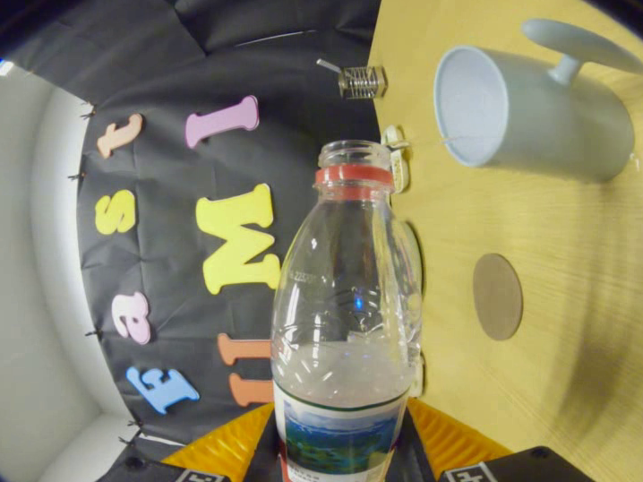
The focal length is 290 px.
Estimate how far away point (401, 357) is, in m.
0.097
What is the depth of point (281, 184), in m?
0.763
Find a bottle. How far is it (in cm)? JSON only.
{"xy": [347, 299], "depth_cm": 9.2}
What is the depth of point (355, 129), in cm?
70.5
